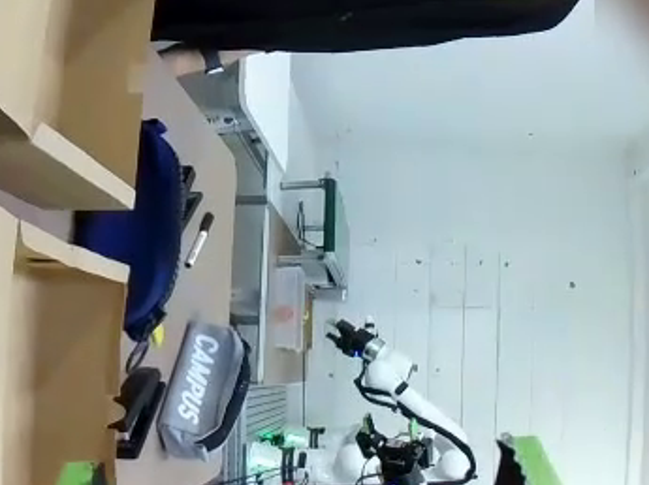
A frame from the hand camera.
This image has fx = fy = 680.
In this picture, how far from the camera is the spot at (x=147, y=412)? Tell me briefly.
Its depth is about 75 centimeters.
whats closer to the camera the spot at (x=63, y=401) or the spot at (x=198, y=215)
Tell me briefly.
Going with the spot at (x=63, y=401).
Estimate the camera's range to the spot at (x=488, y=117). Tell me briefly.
It's 351 centimeters away.
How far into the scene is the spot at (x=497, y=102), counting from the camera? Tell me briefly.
I'd estimate 338 centimeters.
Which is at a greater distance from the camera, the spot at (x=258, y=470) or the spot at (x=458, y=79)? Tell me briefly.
The spot at (x=458, y=79) is the more distant one.
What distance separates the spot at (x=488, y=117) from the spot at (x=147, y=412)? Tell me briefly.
They're about 308 centimeters apart.
